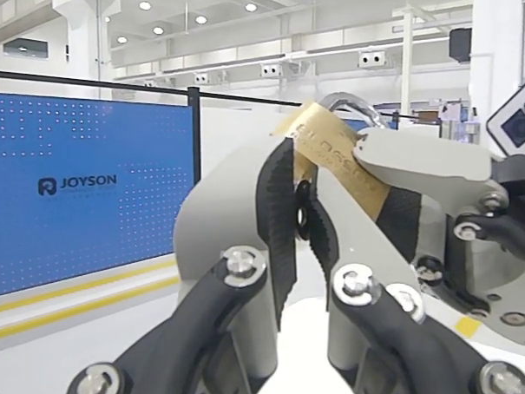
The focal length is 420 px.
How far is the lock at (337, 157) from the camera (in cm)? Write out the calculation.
True size ~ 3.9 cm
Opposite edges: (284, 130), (378, 178)
Size in pixels = sqrt((378 - 284)**2 + (178 - 130)**2) = 106 px
Depth = focal length * true size / size in pixels = 420 * 3.9 / 106 = 15.5 cm
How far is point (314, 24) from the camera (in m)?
6.70
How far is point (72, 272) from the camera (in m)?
2.08
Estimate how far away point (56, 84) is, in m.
2.06
